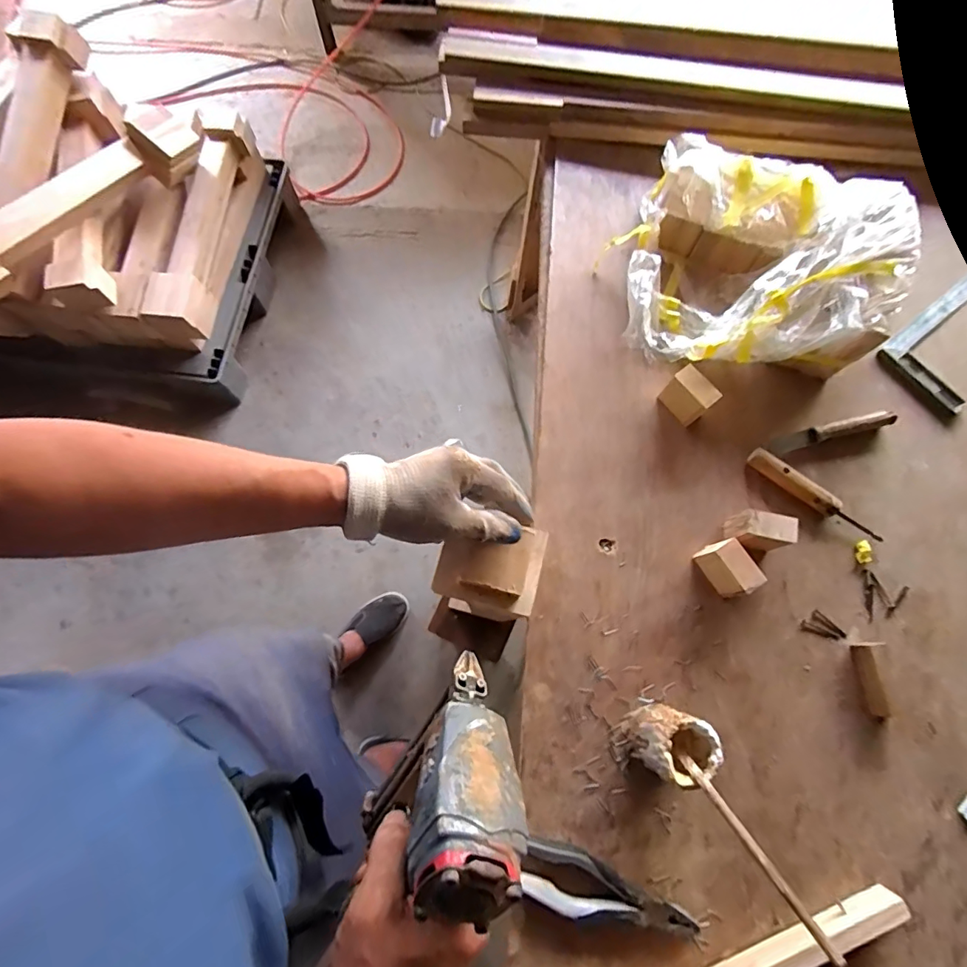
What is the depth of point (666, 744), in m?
0.48
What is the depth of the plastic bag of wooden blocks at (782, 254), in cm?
68.5
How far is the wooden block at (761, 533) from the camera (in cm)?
60.3
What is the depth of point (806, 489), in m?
0.62
